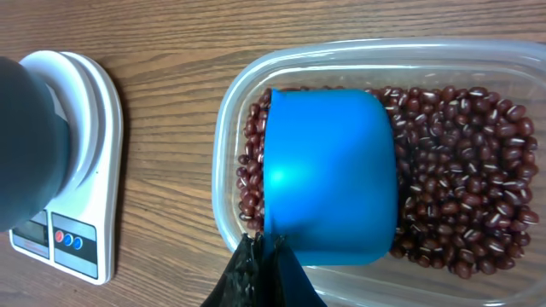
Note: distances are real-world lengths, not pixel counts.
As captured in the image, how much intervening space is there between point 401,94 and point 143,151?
0.225m

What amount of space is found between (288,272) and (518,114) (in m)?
0.128

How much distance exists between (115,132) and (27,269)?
231 mm

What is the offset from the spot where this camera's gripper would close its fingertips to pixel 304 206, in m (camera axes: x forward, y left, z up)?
(0.003, -0.012, 0.015)

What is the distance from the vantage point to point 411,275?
17.7 centimetres

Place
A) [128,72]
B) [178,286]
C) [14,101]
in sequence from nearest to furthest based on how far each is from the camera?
1. [14,101]
2. [178,286]
3. [128,72]

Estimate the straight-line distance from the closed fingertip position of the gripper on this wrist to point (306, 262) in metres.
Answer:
0.022

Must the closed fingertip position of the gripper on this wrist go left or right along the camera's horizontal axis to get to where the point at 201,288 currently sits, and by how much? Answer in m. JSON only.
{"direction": "left", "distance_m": 0.059}

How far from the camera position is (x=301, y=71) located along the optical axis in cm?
13.8

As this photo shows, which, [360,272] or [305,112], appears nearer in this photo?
[305,112]

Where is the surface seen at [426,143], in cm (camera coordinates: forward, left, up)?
(14.0, -7.9, 0.4)

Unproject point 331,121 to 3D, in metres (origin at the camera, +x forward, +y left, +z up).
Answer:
(0.108, -0.024, 0.012)

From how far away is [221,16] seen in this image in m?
0.231

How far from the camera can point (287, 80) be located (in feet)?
0.468

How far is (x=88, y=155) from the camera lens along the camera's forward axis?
0.241 metres

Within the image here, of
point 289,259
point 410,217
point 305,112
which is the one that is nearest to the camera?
point 289,259

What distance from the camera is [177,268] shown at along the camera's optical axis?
0.247m

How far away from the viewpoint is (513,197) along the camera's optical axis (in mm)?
121

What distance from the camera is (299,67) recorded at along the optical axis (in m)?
0.135

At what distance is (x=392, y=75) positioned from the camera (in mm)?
137

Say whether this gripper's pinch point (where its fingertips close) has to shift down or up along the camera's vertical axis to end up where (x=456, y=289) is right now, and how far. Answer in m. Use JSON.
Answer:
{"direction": "down", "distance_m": 0.050}

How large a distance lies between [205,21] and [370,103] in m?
0.181

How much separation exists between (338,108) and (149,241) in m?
0.228

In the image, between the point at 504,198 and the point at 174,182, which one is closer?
the point at 504,198

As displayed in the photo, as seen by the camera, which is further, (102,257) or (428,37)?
(102,257)

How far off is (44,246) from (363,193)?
13.55 inches

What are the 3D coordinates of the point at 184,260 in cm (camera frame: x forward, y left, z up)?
(24.4, 7.6, -9.6)
